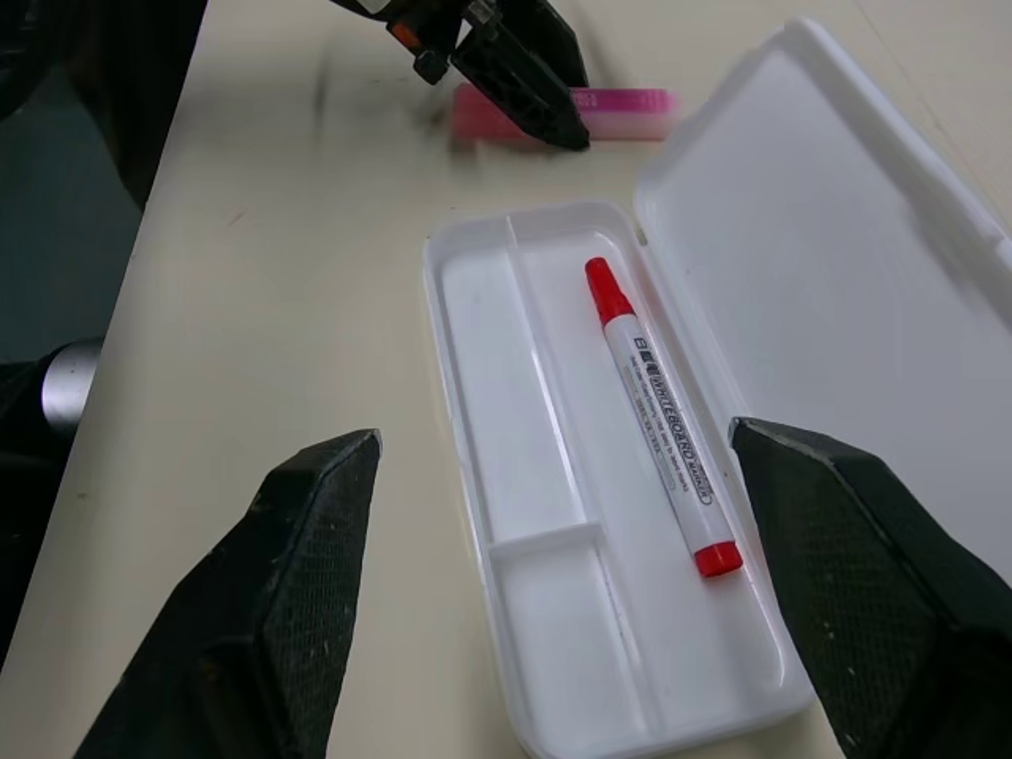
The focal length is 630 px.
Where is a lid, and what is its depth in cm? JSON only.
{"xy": [834, 272], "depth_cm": 18.6}
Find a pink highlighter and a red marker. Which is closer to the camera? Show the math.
Pink highlighter: pixel (617, 114), depth ≈ 29.1 cm
Red marker: pixel (704, 525), depth ≈ 19.9 cm
Compare the depths: 19.9 < 29.1
Answer: red marker
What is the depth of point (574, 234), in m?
0.273
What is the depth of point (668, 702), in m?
0.183
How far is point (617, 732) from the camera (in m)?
0.179
